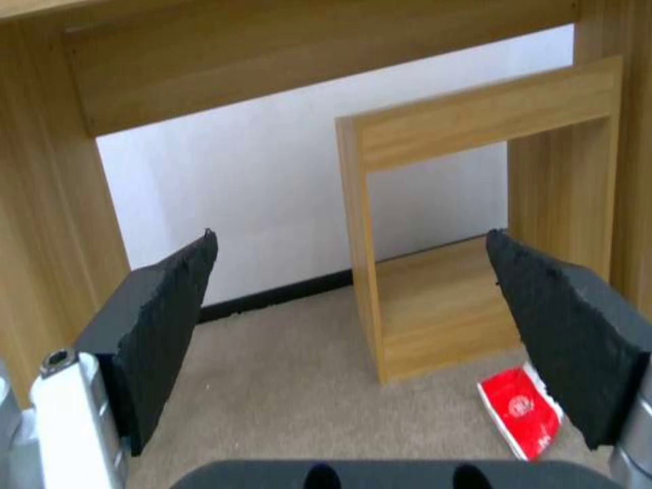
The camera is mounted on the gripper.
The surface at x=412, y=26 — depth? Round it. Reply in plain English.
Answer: That's 0.74m.
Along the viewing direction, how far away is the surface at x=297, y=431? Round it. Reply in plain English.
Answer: Estimated at 0.68m.
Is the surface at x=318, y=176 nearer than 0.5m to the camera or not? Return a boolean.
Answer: false
